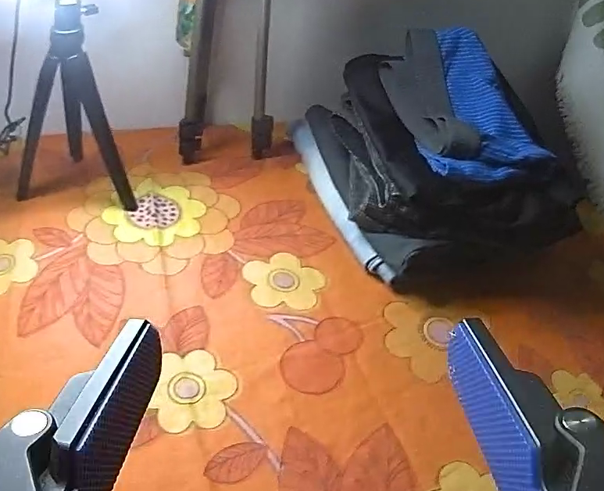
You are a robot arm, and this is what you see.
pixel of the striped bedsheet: can't see any striped bedsheet
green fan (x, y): no green fan in view
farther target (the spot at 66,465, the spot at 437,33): the spot at 437,33
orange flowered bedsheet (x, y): 237,305
